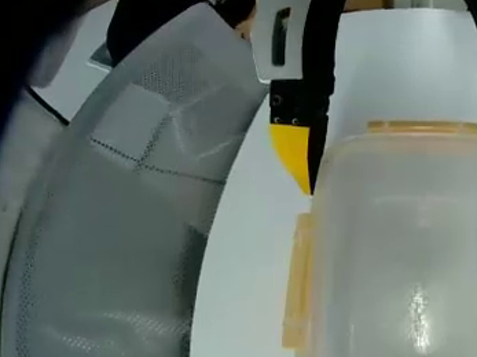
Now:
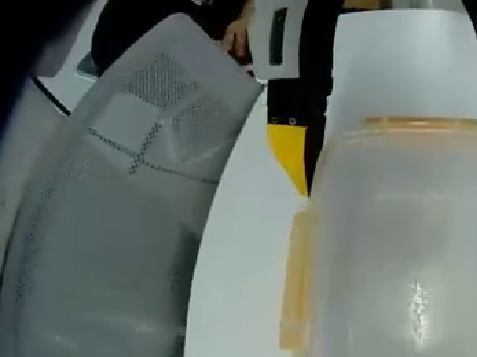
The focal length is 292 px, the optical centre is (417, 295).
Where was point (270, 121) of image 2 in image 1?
on the gripper
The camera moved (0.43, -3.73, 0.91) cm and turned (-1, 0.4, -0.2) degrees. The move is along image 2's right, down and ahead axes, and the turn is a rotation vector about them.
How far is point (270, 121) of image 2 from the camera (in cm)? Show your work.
Match in image 1: it moves with the camera, so can't triangulate
Depth by eye ≈ 10.4 cm
